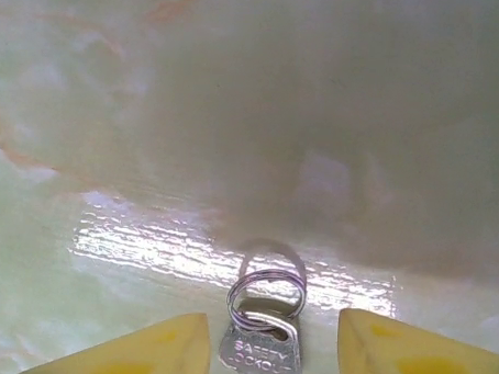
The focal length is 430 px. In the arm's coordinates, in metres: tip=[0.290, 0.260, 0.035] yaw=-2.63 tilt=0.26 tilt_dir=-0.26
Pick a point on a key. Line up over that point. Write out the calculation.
Key: pixel (261, 350)
Going straight down, the gripper lands at: (288, 279)
Gap right in the image ≈ -0.009 m
Gap up in the image ≈ -0.024 m
Image right, in the arm's axes = (cos(yaw), sin(yaw)) = (cos(-2.63), sin(-2.63)) = (-0.872, -0.490)
Image up, in the arm's axes = (-sin(yaw), cos(yaw)) = (0.490, -0.872)
Move = gap right · image right + gap up · image up = -0.009 · (-0.872, -0.490) + (-0.024) · (0.490, -0.872) = (-0.004, 0.025) m
Goal = tip + move = (0.290, 0.260) + (-0.004, 0.025) = (0.286, 0.285) m
Length of the move = √((-0.004)² + 0.025²) = 0.025 m
Already lined up (within 0.02 m)? 0.025 ≥ 0.02, so no
